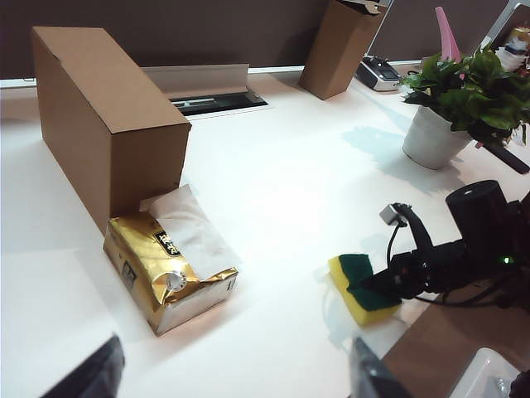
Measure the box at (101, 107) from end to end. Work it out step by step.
Actual size ≈ 25.2 cm
Edge pixels: (51, 27), (155, 194)
Size in the image = √((155 − 51)² + (194 − 27)²) = 197 px
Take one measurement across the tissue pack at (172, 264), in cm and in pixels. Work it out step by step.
Actual size ≈ 13.9 cm
Edge pixels: (140, 212), (202, 311)
Size in the image = √((202 − 140)² + (311 − 212)²) = 117 px
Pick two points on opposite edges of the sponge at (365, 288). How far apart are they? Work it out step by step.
Actual size ≈ 9.9 cm
Edge pixels: (347, 255), (382, 318)
Size in the image = √((382 − 347)² + (318 − 255)²) = 72 px
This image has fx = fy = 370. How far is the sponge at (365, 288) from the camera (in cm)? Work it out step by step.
Depth = focal length × actual size ÷ size in the image = 370 × 9.9 ÷ 72 = 50.9 cm
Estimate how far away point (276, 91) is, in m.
1.009
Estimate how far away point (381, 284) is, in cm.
52.1
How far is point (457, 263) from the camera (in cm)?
46.9
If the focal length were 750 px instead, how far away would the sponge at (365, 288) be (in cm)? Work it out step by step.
Depth = focal length × actual size ÷ size in the image = 750 × 9.9 ÷ 72 = 103.1 cm
